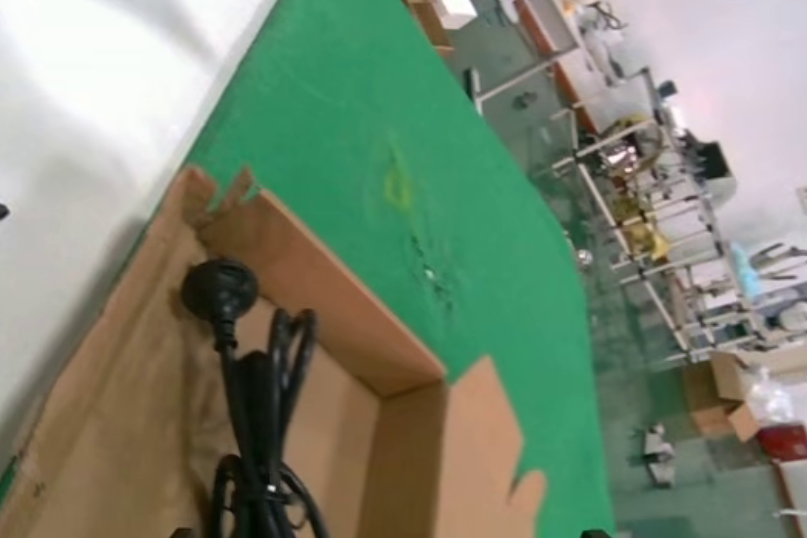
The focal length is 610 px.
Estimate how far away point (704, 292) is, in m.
4.89
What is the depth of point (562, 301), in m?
0.78
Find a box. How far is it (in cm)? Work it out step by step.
Location: (713, 383)
Endpoints: (707, 362), (729, 434)
Apparent size = √((729 - 707)² + (434 - 362)²) = 75 px
Physical size ≈ 58.6 cm
Depth = focal length × physical size / apparent size = 610 × 58.6 / 75 = 476.6 cm
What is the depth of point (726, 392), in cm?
458.6
